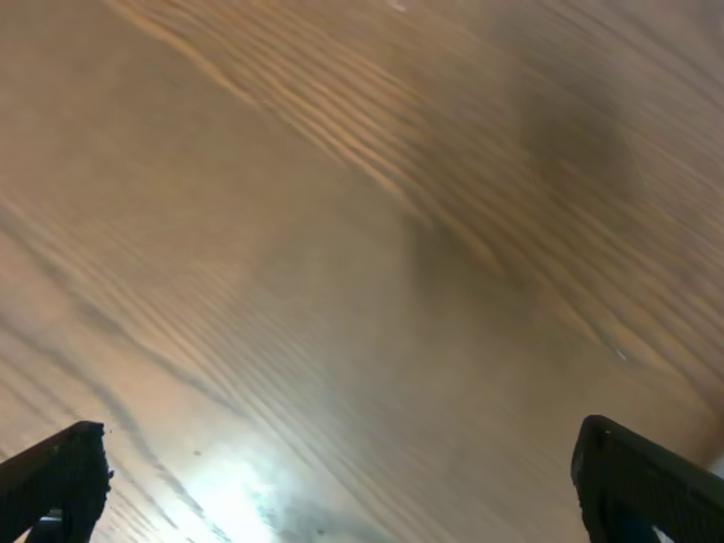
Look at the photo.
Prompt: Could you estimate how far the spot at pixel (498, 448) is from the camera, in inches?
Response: 12.7 inches.

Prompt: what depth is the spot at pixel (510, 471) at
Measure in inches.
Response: 12.6 inches.

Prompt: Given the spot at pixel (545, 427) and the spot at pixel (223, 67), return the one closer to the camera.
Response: The spot at pixel (545, 427).

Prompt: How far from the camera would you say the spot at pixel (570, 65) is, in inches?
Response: 14.4 inches.

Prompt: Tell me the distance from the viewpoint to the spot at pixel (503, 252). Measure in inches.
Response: 13.5 inches.

